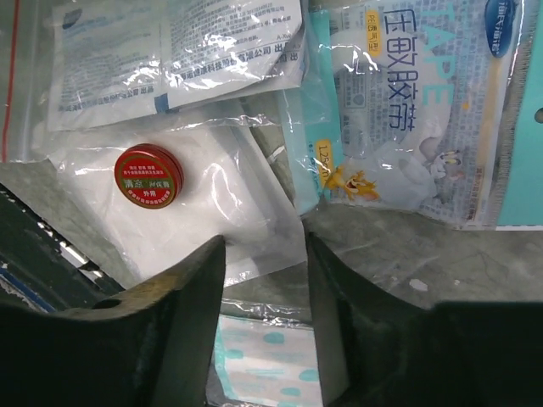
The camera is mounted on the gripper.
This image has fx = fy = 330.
Input: Figure out whether point (527, 224) or the slick pouch seen at (212, 203) is nearer the camera.
Output: Point (527, 224)
Input: which one is more distant point (104, 264) or point (394, 275)
Output: Point (104, 264)
Input: Is the distance from the camera to point (41, 181) greater than the distance to point (469, 157)? Return a boolean.
Output: True
Input: If you measured straight from point (221, 164) to the slick pouch seen at (212, 203) with a ruler, what would you get? No need to be exact.
Output: Around 0.02 m
Input: I need to know if point (221, 164) is closer than 0.31 m to the camera. Return a boolean.
Output: True
Input: Guess how far point (447, 272) is from the lens. No need to be exact.
Output: Around 0.14 m
